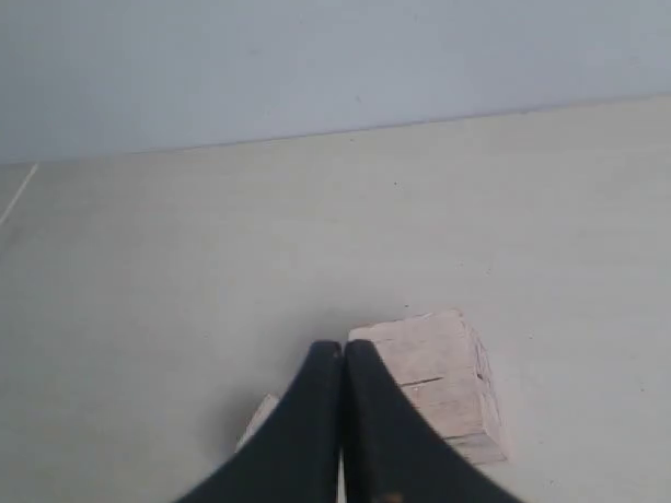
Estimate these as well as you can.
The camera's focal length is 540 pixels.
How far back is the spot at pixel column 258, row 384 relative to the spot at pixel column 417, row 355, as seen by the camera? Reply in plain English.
The spot at pixel column 258, row 384 sits deeper in the scene than the spot at pixel column 417, row 355, by 125 mm.
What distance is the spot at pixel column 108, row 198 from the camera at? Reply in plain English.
Along the camera's viewing axis, the spot at pixel column 108, row 198 is 721 mm out.
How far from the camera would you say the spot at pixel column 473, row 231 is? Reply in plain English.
Measured from the camera, the spot at pixel column 473, row 231 is 466 mm away.
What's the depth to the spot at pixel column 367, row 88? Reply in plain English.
The distance from the camera to the spot at pixel column 367, row 88 is 550 mm.
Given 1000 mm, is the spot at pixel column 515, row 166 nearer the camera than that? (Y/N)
Y
